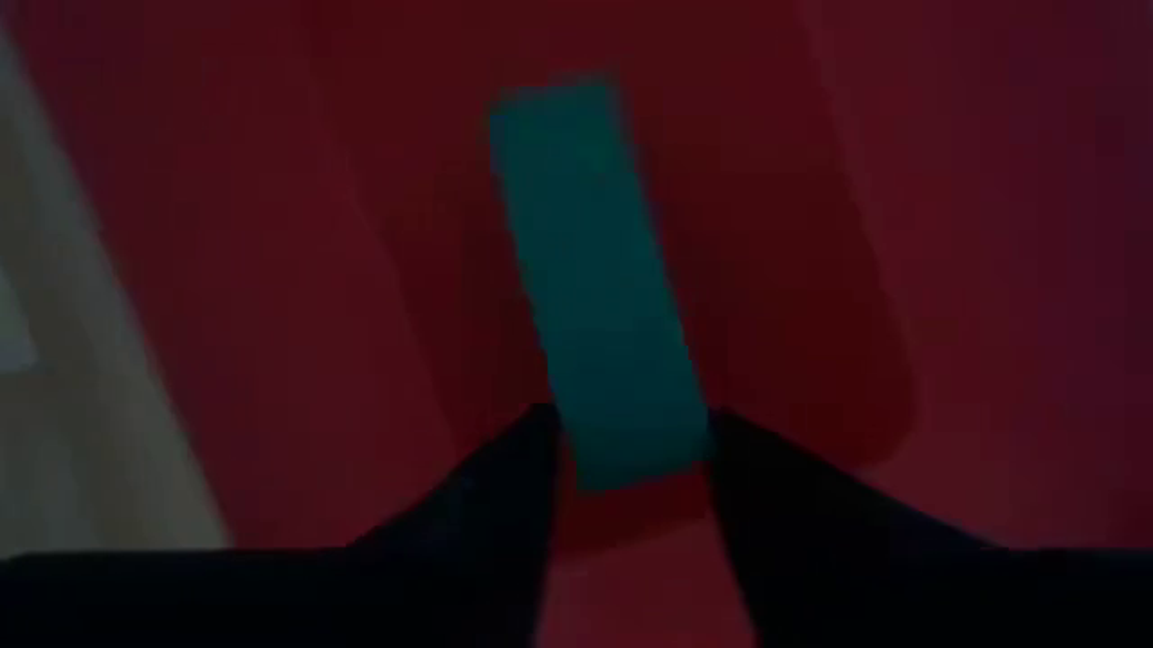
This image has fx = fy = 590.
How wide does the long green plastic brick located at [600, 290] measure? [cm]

roughly 2.3 cm

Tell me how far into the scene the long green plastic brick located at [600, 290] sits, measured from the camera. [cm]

The camera is 9.9 cm from the long green plastic brick located at [600, 290].

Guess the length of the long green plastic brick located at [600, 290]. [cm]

Looks like 7.0 cm.

